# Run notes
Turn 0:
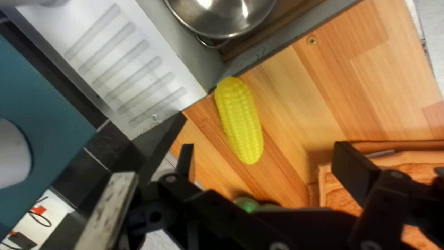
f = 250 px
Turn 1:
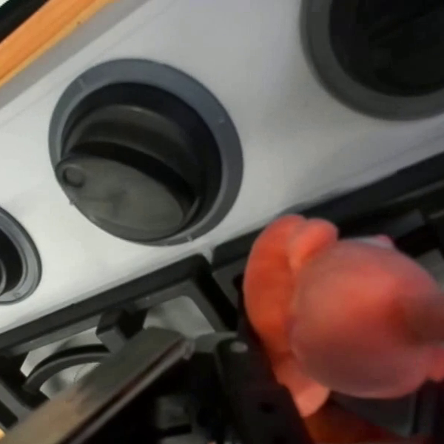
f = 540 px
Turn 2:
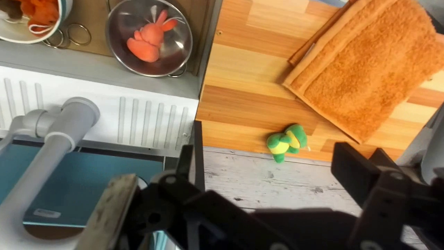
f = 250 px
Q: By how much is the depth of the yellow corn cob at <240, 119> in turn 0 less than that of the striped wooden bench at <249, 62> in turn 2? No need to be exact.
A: 131 millimeters
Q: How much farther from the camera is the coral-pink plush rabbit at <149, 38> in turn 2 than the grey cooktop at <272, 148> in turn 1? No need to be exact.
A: 232 millimeters
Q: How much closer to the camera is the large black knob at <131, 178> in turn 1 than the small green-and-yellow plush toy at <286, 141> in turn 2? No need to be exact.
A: 256 millimeters
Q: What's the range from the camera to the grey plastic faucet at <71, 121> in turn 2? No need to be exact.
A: Approx. 320 millimeters
